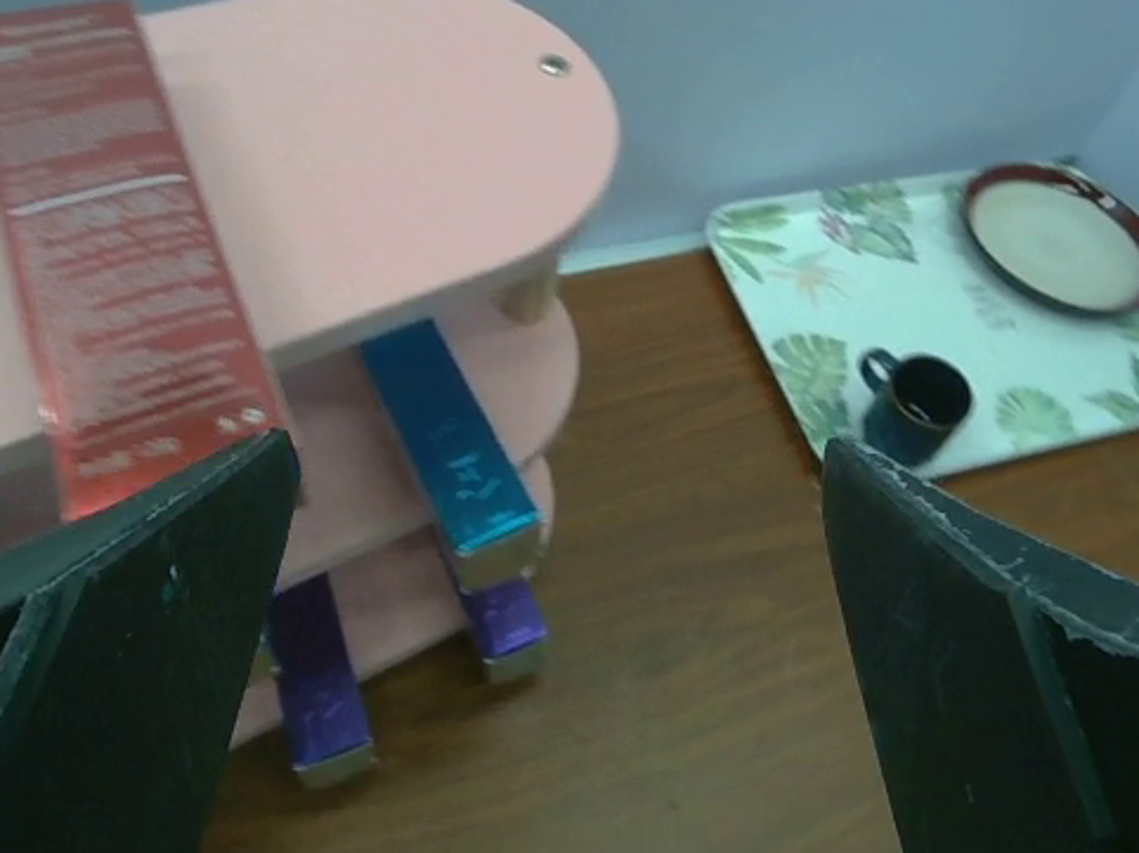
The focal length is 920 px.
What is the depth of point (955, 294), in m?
0.845
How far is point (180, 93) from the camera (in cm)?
36.2
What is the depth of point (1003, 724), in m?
0.083
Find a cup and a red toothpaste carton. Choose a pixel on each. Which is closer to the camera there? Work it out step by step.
Cup: pixel (925, 398), depth ≈ 70.2 cm
Red toothpaste carton: pixel (152, 369), depth ≈ 24.3 cm
Comparison: 24.3 < 70.2
Closer: red toothpaste carton
